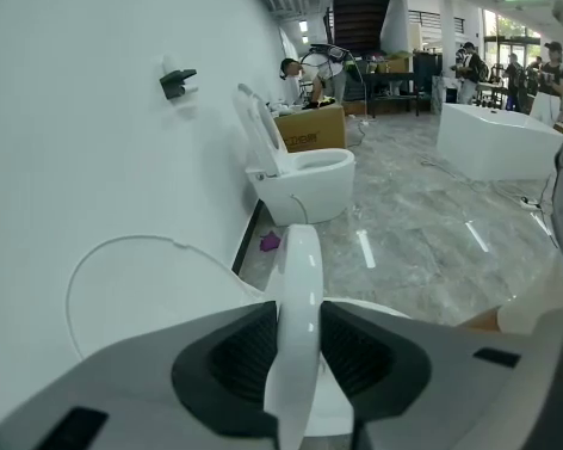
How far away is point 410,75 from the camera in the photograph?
2531 mm

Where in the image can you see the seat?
(299, 288)

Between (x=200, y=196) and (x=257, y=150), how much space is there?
1.378 ft

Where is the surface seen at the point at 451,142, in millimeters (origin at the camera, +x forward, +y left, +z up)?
(1433, -1951, 932)

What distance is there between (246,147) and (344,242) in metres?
1.153

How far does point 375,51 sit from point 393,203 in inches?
187.40

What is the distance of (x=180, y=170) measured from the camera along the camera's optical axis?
0.802 metres

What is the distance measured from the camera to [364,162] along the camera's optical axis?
6.303 feet

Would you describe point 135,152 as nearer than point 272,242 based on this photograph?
Yes

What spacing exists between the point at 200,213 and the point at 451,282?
1.477 m

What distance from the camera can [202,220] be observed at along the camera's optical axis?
3.108 ft

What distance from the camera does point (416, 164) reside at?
65.08 inches

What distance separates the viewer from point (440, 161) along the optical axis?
1569 mm

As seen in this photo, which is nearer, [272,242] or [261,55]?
[272,242]

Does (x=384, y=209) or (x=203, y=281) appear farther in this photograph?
(x=384, y=209)

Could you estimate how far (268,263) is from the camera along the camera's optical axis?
1.261 metres

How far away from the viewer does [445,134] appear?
1.498 m

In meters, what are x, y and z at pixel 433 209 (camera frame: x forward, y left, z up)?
(1.159, -1.218, 0.109)
